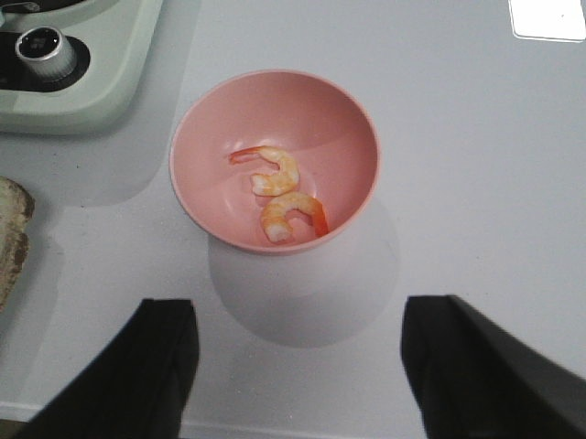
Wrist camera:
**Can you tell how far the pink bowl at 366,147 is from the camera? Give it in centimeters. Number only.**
29.9

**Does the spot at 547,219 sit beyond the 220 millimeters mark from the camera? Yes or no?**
yes

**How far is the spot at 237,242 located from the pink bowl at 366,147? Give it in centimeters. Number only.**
10.8

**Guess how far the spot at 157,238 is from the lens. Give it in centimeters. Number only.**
32.9

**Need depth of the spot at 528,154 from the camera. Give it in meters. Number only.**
0.353

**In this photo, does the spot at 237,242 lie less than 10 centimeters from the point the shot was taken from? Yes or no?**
no

